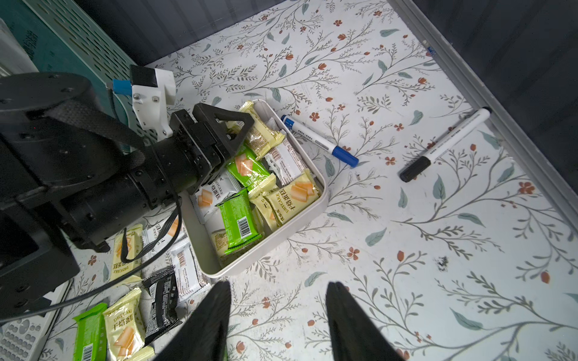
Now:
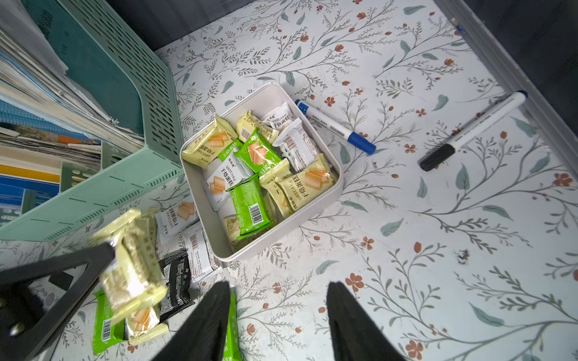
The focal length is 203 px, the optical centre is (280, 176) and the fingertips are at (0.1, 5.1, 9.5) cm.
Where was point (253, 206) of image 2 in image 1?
[241, 220]
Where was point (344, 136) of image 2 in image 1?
[328, 150]
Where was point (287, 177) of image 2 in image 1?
[273, 191]
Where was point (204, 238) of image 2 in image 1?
[192, 255]
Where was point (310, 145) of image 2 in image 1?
[294, 156]
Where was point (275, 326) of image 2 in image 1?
[265, 342]
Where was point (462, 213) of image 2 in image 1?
[440, 222]
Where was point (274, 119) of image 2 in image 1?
[260, 134]
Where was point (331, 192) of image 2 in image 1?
[317, 204]
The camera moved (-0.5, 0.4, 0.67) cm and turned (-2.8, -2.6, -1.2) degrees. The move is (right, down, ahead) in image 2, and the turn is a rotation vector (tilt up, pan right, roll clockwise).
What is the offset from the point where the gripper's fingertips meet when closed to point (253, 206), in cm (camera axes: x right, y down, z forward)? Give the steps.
Same point in image 1: (241, 220)
Lens distortion: small
Without the rotation = (241, 220) rotated by (2.8, 2.6, 1.2) degrees = (250, 209)
Disparity in x = 250 − 253 = -3 px, too small to triangulate
Depth ≈ 27.6 cm
Right of the camera ≈ -3.6 cm
Down from the camera ≈ 3.8 cm
Offset = (right, down, depth) − fingertips = (-3.6, 3.8, 27.6) − (0.1, 5.1, 9.5) = (-3.7, -1.3, 18.1) cm
Between the fingers? no
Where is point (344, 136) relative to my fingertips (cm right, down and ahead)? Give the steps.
Same point in image 1: (328, 150)
Lens distortion: small
Without the rotation = (328, 150) rotated by (2.8, 2.6, 1.2) degrees = (339, 141)
Disparity in x = 339 − 344 = -5 px, too small to triangulate
Depth ≈ 29.5 cm
Right of the camera ≈ 9.3 cm
Down from the camera ≈ -5.5 cm
Offset = (right, down, depth) − fingertips = (9.3, -5.5, 29.5) − (0.1, 5.1, 9.5) = (9.2, -10.6, 20.0) cm
Between the fingers? no
